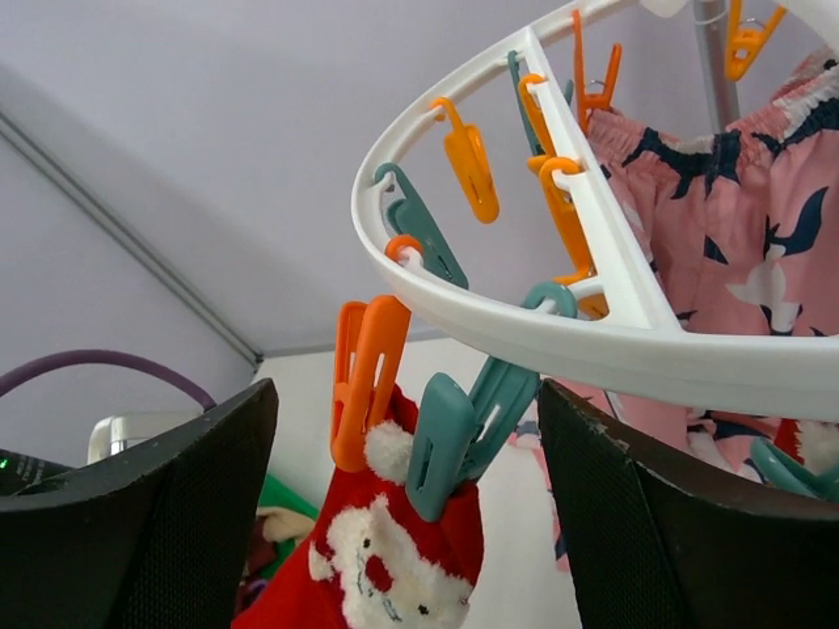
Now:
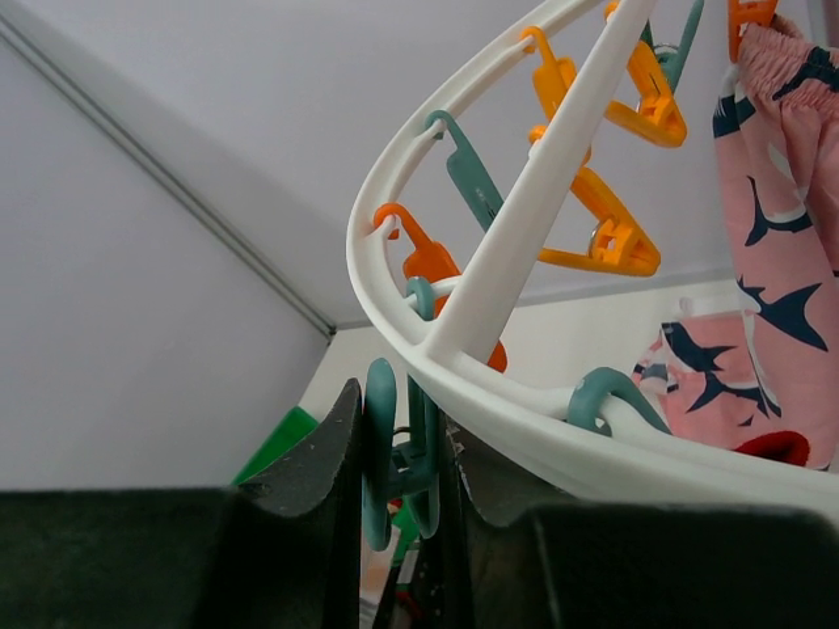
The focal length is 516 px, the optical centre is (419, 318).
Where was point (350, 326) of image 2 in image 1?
[278, 354]
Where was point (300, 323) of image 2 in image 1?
[225, 349]
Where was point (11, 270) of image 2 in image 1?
out of view
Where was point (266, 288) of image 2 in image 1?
[189, 314]
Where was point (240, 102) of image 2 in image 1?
[170, 125]
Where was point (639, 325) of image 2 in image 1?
hidden
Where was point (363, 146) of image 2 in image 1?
[298, 176]
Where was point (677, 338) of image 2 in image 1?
hidden
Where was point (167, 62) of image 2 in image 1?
[90, 78]
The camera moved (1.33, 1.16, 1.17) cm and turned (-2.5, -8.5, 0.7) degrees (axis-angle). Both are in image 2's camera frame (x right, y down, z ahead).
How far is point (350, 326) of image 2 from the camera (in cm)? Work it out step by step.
In image 1: (278, 354)
Lens distortion: small
Corrected for the turn = (278, 354) rotated by (2.5, 8.5, -0.7) degrees = (358, 332)
Disparity in x = 358 - 350 = 8 px, too small to triangulate
Estimated depth ≈ 110.4 cm
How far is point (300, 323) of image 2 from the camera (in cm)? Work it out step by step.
In image 1: (225, 349)
Lens distortion: small
Corrected for the turn = (225, 349) rotated by (2.5, 8.5, -0.7) degrees = (309, 327)
Disparity in x = 309 - 300 = 9 px, too small to triangulate
Estimated depth ≈ 113.0 cm
